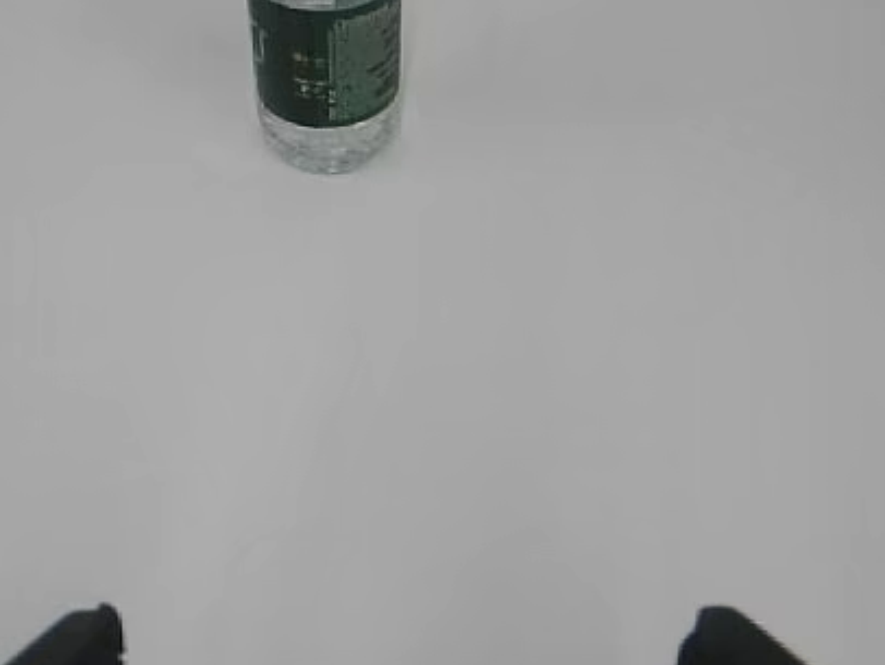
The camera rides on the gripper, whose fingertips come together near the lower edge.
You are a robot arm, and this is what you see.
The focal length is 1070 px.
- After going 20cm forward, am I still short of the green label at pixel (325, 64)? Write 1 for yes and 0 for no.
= 1
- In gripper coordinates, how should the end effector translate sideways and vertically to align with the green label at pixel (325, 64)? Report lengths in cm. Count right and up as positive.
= -2.0, 2.9
